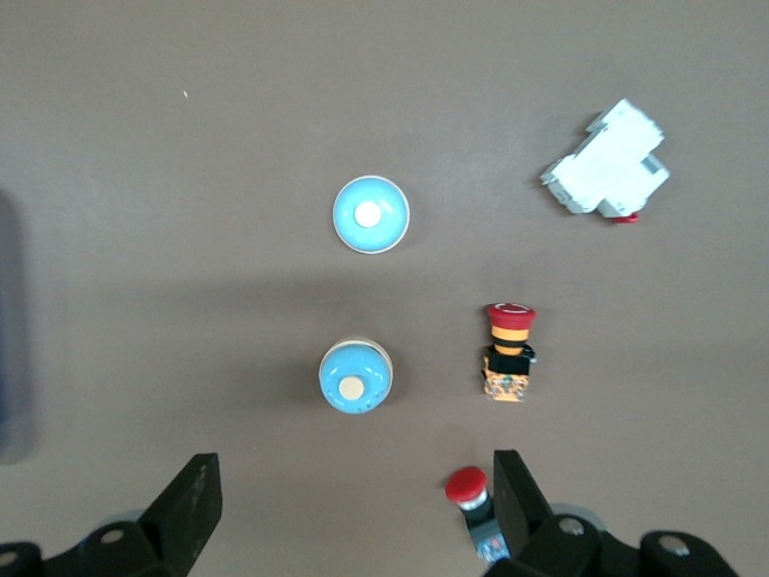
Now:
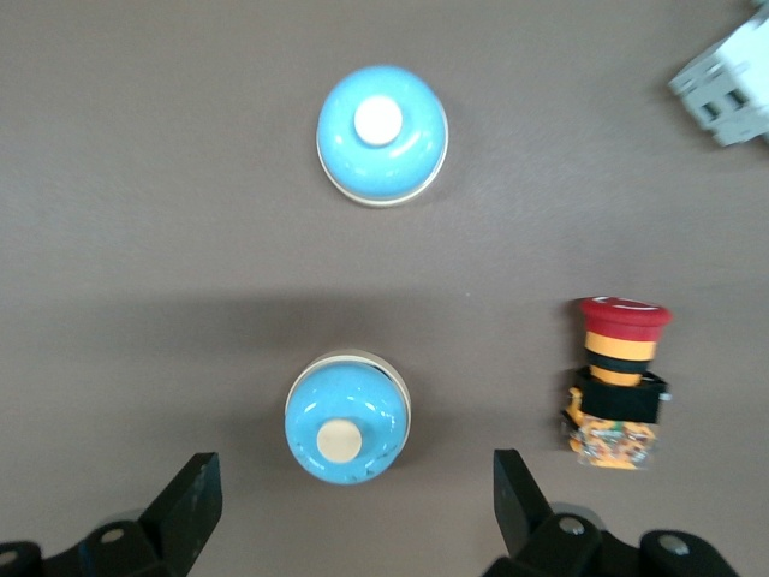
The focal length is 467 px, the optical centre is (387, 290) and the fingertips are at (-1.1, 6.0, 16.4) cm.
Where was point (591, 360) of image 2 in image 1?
[494, 341]
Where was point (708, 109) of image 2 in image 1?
[559, 195]
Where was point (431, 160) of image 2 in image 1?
[398, 231]
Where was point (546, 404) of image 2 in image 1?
[471, 366]
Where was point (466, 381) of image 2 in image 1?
[425, 353]
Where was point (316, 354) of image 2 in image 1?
[336, 338]
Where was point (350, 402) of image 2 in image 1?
[357, 367]
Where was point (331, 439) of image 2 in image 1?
[346, 387]
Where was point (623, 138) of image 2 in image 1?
[514, 210]
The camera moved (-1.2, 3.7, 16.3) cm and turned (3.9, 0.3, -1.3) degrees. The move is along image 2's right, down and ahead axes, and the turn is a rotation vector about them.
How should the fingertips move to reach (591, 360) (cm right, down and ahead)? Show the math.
In image 1: (494, 341)
Lens distortion: small
Without the rotation = (494, 341) rotated by (-3.9, -0.3, 1.3) degrees = (491, 376)
Disparity in x = 491 - 591 = -100 px
Pixels from centre = 491 - 387 = 104 px
Depth = (focal length × move right - pixels from centre × move ahead) / disparity = (467 × (-1.2) - 104 × 16.3) / (-100) = (-560.4 - 1695.2) / (-100) = -2255.6 / (-100) = 22.6 cm
Right of the camera = (x - centre x) × depth / focal length = (591 - 387) × 22.6 / 467 = 9.9 cm
Down from the camera = (y - centre y) × depth / focal length = (360 - 290) × 22.6 / 467 = 3.4 cm
From the fingertips = (right, down, depth) - fingertips = (9.9, 3.4, 22.6) - (-1.1, 6.0, 16.4) = (11.0, -2.6, 6.2) cm
Would the fingertips close on that exact spot? no
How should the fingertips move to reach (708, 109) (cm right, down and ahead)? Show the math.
In image 1: (559, 195)
Lens distortion: small
Without the rotation = (559, 195) rotated by (-3.9, -0.3, 1.3) degrees = (556, 232)
Disparity in x = 556 - 708 = -152 px
Pixels from centre = 556 - 387 = 169 px
Depth = (focal length × move right - pixels from centre × move ahead) / disparity = (467 × (-1.2) - 169 × 16.3) / (-152) = (-560.4 - 2754.7) / (-152) = -3315.1 / (-152) = 21.8 cm
Right of the camera ≈ 15.2 cm
Down from the camera ≈ -8.5 cm
From the fingertips = (right, down, depth) - fingertips = (15.2, -8.5, 21.8) - (-1.1, 6.0, 16.4) = (16.3, -14.5, 5.4) cm
Would the fingertips close on that exact spot? no
